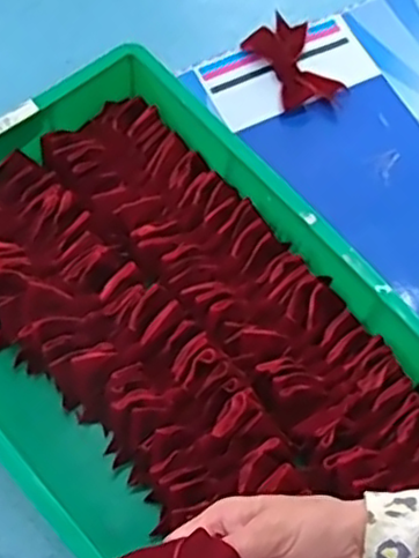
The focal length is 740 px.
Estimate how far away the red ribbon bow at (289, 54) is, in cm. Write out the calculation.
Edge pixels: (276, 13), (334, 97)
Physical size ≈ 12.1 cm
Size in pixels = √((334 - 276)² + (97 - 13)²) = 102 px
Depth = focal length × physical size / size in pixels = 740 × 12.1 / 102 = 87.8 cm
